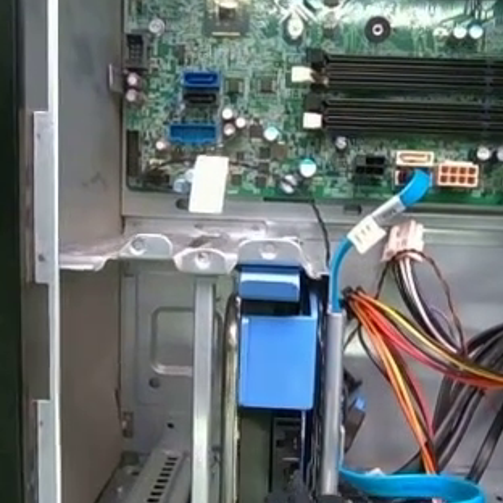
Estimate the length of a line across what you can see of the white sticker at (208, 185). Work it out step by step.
Physical size ≈ 2.5 cm
Edge pixels: (205, 214), (213, 154)
Size in pixels = √((213 - 205)² + (214 - 154)²) = 61 px
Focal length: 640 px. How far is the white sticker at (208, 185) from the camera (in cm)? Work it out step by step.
Distance from the camera = focal length × physical size / size in pixels = 640 × 2.5 / 61 = 26.2 cm
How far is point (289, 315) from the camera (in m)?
0.179
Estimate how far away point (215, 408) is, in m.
0.189
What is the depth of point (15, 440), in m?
0.168
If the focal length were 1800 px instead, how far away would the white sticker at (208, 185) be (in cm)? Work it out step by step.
Distance from the camera = focal length × physical size / size in pixels = 1800 × 2.5 / 61 = 73.8 cm
